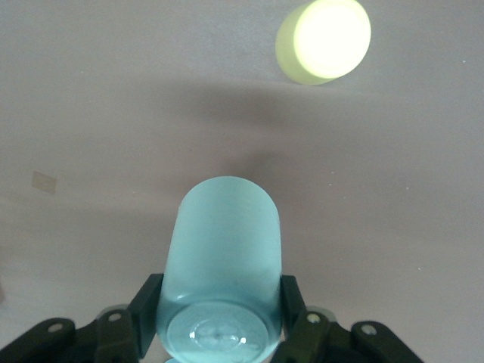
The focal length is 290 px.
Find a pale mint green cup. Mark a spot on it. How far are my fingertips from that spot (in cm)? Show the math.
Where the fingertips would meet: pixel (224, 289), depth ≈ 16.4 cm
Pale mint green cup: pixel (219, 314), depth ≈ 12.0 cm
Ahead = object depth - fingertip depth = 12.0 - 16.4 = -4.4 cm
Right of the fingertips ≈ 0.1 cm
Down from the fingertips ≈ -0.6 cm
Distance = √(ahead² + right² + down²) = √((-4.4)² + 0.1² + (-0.6)²) = 4.4 cm
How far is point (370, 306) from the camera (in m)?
0.405
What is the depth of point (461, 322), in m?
0.405
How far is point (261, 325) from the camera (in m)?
0.122
